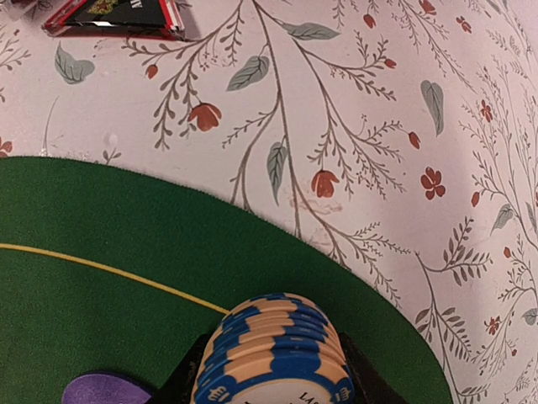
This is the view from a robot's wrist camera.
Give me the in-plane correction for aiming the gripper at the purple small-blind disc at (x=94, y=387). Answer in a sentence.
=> Jog 2.7 in left and 0.4 in down.
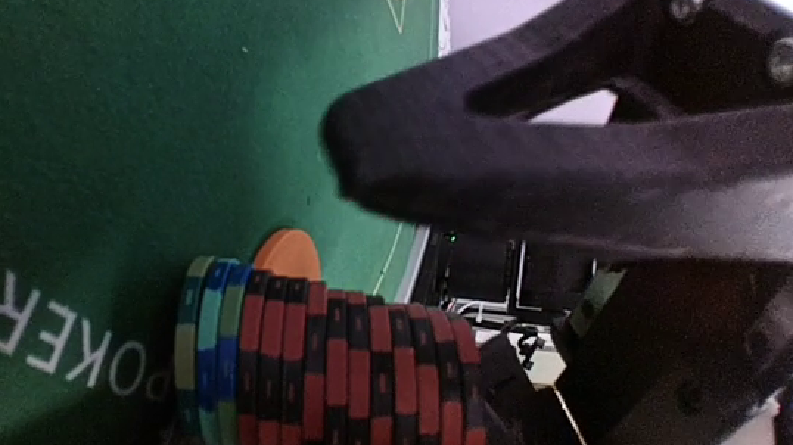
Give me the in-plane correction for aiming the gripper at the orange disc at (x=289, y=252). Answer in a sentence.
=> Jog 0.4 in left and 0.1 in up.
